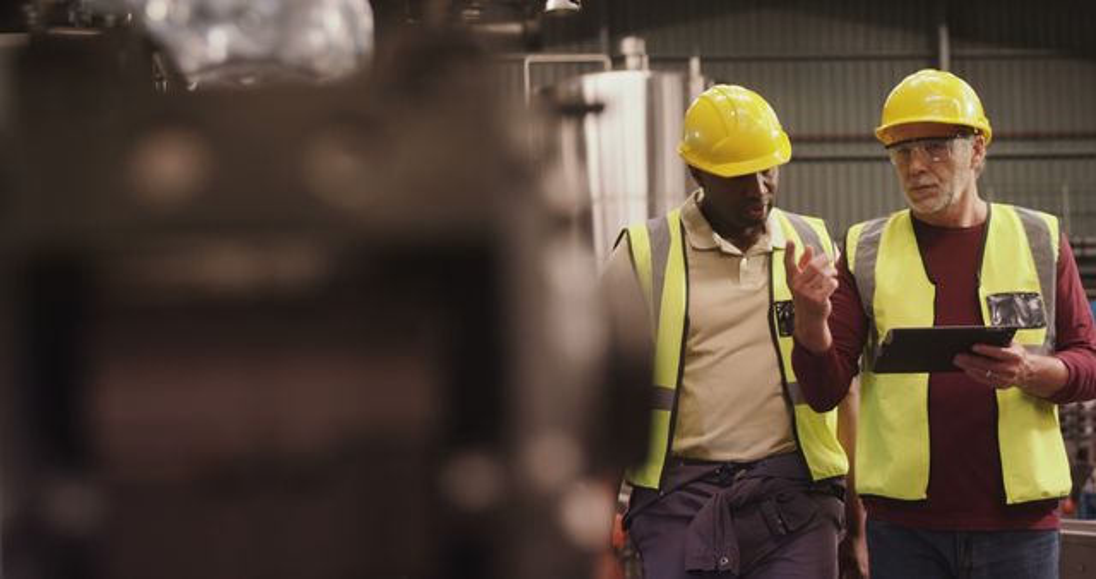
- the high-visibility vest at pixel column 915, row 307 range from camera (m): 4.521
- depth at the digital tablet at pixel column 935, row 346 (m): 4.245
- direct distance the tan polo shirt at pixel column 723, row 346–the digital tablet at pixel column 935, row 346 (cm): 43.6
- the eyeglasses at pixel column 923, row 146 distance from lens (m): 4.573
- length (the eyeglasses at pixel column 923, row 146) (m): 0.157
